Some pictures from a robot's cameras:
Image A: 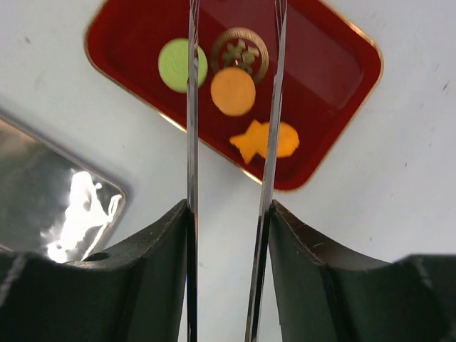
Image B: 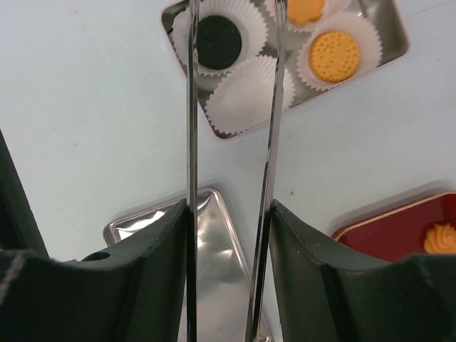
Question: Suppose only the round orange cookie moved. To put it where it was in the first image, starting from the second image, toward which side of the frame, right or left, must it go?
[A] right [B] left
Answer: [B]

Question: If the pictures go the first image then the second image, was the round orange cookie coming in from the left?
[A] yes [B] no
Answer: [A]

